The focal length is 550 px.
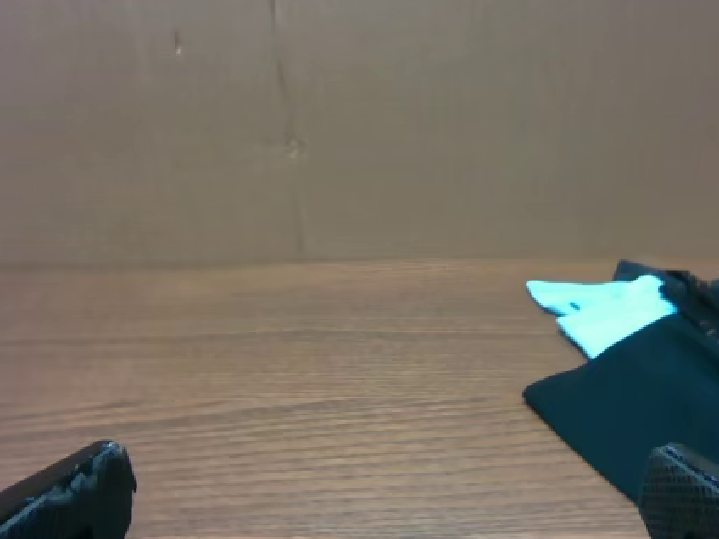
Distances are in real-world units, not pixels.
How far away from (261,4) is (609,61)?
1.136 feet

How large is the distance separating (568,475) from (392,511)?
0.111 metres

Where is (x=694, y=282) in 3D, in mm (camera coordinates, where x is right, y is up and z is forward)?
(308, -12, 488)

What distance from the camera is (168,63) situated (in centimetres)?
56.4

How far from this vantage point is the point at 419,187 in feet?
1.970

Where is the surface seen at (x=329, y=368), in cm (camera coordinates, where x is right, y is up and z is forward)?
(-2.3, -8.1, 45.1)

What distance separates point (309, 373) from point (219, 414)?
0.251ft

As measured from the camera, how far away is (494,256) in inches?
24.76

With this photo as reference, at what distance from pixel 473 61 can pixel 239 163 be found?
0.876 feet

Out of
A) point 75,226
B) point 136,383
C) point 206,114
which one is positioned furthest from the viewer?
point 75,226

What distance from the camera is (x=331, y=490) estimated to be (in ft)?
1.095

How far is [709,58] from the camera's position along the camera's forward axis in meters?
0.526

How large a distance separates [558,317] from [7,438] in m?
0.439

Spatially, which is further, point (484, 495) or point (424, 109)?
point (424, 109)

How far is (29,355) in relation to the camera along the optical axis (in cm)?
49.6

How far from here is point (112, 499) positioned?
0.298 ft

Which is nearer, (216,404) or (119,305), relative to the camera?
(216,404)

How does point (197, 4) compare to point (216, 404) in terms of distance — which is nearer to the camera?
point (216, 404)

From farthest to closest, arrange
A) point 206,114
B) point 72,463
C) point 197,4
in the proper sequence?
point 206,114 > point 197,4 > point 72,463

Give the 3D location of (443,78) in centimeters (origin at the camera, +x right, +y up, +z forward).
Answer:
(8.6, 19.3, 55.2)

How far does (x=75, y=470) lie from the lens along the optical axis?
0.266ft

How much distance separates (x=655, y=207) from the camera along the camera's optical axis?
1.940 feet

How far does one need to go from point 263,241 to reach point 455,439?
1.172ft
